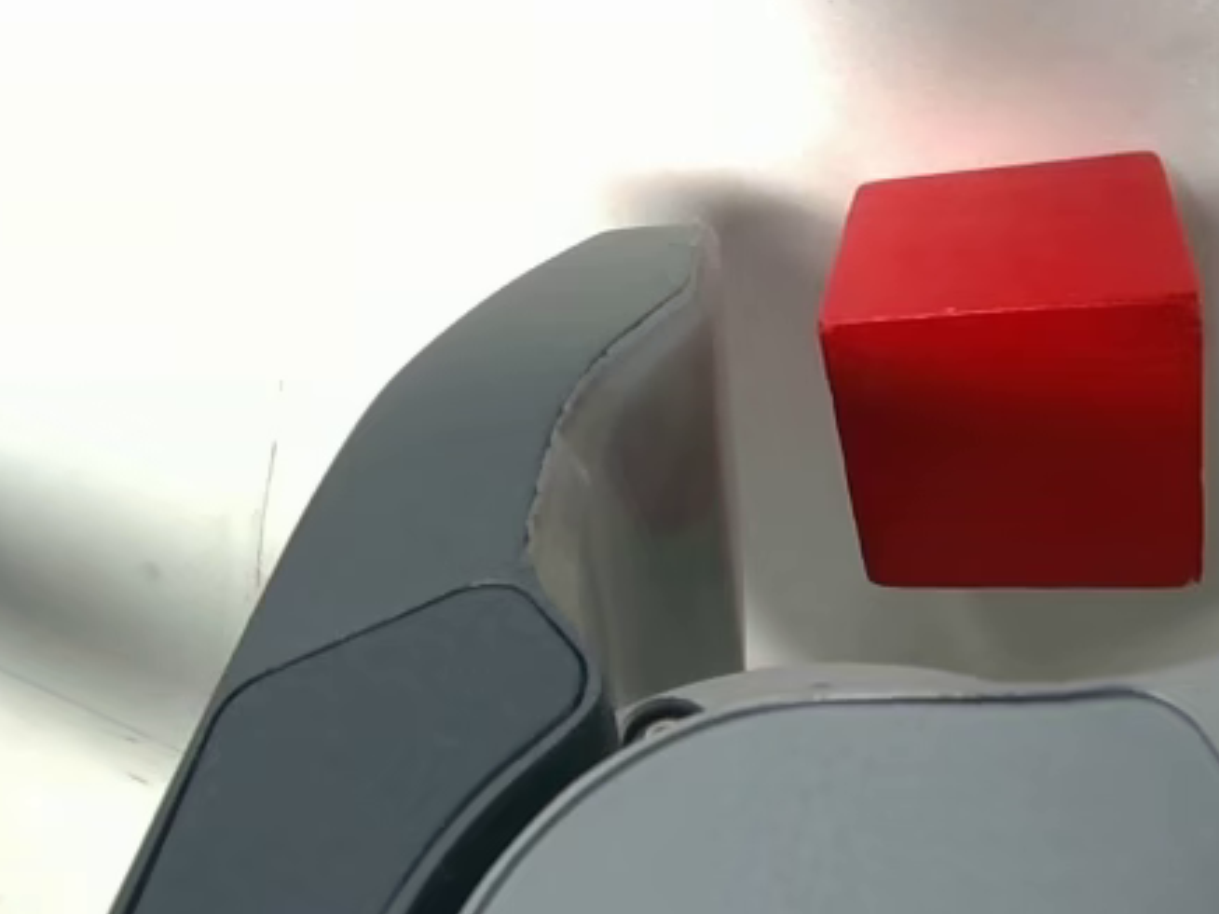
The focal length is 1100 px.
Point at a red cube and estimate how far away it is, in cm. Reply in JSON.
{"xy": [1007, 322], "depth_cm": 10.9}
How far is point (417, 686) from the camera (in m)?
0.07
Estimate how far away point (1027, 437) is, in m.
0.12
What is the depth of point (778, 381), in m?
0.17
